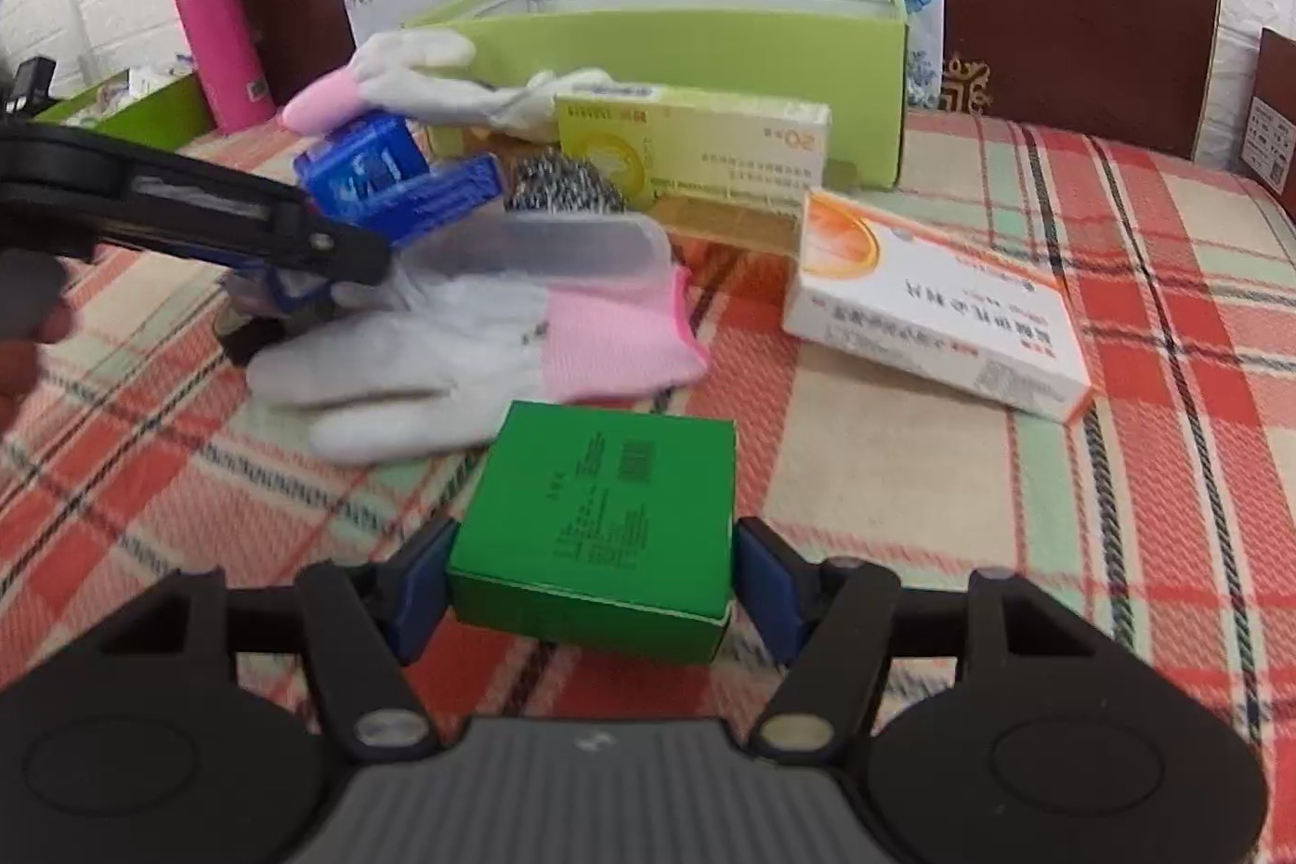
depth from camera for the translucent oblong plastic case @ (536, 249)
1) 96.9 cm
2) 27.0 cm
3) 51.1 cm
2) 27.0 cm

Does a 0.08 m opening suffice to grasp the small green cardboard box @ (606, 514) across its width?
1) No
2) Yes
2) Yes

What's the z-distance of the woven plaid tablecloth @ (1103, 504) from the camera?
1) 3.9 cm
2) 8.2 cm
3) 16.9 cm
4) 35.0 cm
3) 16.9 cm

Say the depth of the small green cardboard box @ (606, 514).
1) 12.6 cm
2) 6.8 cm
1) 12.6 cm

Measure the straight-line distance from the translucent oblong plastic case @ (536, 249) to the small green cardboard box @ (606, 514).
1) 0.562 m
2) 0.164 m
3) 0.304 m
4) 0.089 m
2) 0.164 m

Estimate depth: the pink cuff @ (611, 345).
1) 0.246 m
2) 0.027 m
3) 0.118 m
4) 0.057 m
1) 0.246 m

